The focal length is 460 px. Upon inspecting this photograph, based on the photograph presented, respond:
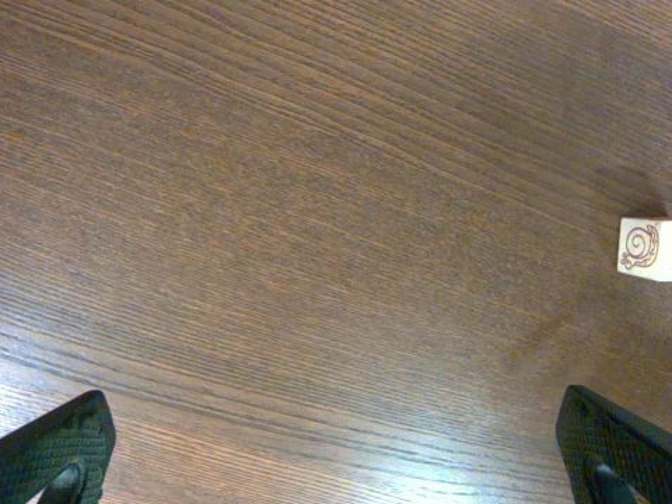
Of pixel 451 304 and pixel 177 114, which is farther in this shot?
pixel 451 304

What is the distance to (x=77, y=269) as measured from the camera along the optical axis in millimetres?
228

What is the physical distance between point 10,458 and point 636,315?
0.29 metres

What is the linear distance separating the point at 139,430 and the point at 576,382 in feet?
0.80

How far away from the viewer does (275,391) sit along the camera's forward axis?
24.5cm

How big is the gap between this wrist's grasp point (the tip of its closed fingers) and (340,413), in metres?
0.16

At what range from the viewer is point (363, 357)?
0.25 m

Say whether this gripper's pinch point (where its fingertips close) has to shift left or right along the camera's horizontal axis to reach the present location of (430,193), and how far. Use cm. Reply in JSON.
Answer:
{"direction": "right", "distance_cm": 5.0}

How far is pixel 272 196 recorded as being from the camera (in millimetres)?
232

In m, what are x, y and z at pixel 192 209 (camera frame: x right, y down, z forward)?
(-0.072, -0.021, 0.230)

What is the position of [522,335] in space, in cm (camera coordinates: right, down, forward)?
(10.5, 4.7, 25.3)

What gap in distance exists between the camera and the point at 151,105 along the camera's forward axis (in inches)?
8.73

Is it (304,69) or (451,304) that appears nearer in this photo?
(304,69)

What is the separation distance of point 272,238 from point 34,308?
125 mm

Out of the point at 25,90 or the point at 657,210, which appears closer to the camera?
the point at 25,90

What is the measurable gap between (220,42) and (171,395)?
0.18 m

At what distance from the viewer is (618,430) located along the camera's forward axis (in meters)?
0.08

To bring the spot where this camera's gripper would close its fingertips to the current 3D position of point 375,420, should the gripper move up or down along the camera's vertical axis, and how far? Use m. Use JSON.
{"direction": "down", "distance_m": 0.060}

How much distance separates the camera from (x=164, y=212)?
228 mm

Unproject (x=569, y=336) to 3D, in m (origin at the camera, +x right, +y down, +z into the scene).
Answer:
(0.132, 0.048, 0.256)

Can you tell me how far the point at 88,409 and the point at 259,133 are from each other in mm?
168

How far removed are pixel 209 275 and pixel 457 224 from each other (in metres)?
0.13

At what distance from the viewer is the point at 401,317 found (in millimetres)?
246

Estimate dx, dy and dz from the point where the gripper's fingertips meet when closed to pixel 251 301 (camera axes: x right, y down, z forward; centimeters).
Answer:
(-4.4, -0.8, 14.3)

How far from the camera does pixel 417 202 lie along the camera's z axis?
9.40 inches
